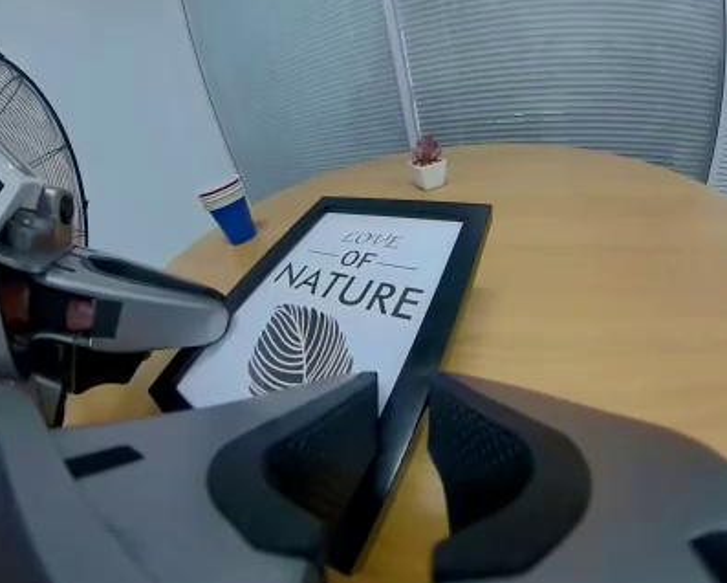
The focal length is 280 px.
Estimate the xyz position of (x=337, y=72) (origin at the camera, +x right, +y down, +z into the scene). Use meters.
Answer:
(-0.122, -0.824, 0.854)

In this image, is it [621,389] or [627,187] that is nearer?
[621,389]

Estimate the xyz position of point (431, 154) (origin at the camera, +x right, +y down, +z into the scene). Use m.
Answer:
(0.110, -0.224, 0.408)

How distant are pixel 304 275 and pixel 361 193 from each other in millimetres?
365

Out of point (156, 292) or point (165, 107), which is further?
point (165, 107)

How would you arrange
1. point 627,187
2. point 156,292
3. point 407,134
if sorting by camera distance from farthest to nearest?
point 407,134
point 627,187
point 156,292

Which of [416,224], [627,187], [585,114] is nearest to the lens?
[416,224]

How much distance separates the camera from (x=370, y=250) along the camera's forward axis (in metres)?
0.187

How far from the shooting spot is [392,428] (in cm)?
12.2

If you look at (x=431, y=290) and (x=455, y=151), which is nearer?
(x=431, y=290)

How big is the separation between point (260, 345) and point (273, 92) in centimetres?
130.0

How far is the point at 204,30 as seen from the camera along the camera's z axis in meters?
0.919

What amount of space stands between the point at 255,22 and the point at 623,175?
4.659 feet

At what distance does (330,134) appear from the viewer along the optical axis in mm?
1061

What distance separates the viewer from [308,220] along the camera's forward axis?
23.0cm

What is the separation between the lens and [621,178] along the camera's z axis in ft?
1.083

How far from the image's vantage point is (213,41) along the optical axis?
94.6 centimetres

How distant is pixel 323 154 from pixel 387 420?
1245 millimetres

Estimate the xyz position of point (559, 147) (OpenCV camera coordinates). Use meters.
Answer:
(0.460, -0.323, 0.492)

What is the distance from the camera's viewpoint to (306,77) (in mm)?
919

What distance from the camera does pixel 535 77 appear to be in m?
0.590

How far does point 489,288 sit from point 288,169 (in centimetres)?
131.7

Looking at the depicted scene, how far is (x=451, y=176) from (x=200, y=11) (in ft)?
5.085
